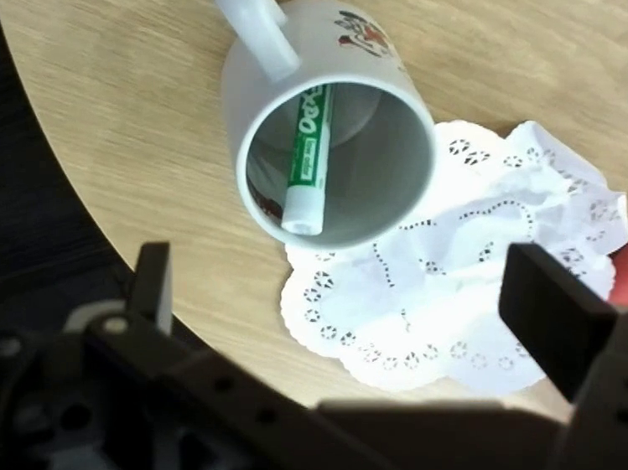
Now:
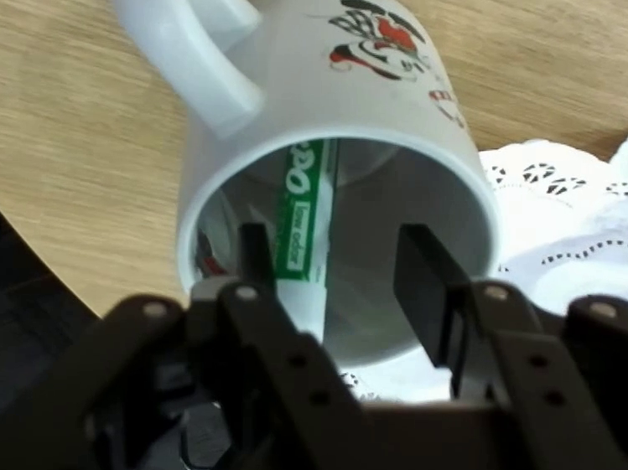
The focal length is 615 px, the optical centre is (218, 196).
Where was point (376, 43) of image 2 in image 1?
[365, 37]
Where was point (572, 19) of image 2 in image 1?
[483, 41]
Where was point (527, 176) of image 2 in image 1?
[452, 149]
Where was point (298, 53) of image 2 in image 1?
[317, 38]
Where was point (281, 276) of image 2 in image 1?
[296, 184]
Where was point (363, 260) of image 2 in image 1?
[341, 191]
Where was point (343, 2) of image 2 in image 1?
[341, 12]
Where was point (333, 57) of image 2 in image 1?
[340, 41]
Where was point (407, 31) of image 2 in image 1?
[381, 35]
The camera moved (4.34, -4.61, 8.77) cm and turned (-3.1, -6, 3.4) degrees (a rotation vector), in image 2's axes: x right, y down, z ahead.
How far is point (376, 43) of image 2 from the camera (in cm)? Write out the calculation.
In image 1: (365, 37)
Lens distortion: small
Without the rotation = (365, 37) rotated by (3.1, 6, -3.4) degrees = (427, -15)
Parallax in y = -15 - 43 = -58 px
Pixels from centre = -15 - 196 = -211 px
Depth = (focal length · move down - pixels from centre · move ahead) / parallax = (615 · (-4.61) - (-211) · 8.77) / (-58) = (-2835.15 - (-1850.47)) / (-58) = -984.68 / (-58) = 17.0 cm
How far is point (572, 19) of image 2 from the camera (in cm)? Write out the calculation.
In image 1: (483, 41)
Lens distortion: small
Without the rotation = (483, 41) rotated by (3.1, 6, -3.4) degrees = (557, -23)
Parallax in y = -23 - 19 = -42 px
Pixels from centre = -23 - 196 = -219 px
Depth = (focal length · move down - pixels from centre · move ahead) / parallax = (615 · (-4.61) - (-219) · 8.77) / (-42) = (-2835.15 - (-1920.63)) / (-42) = -914.52 / (-42) = 21.8 cm
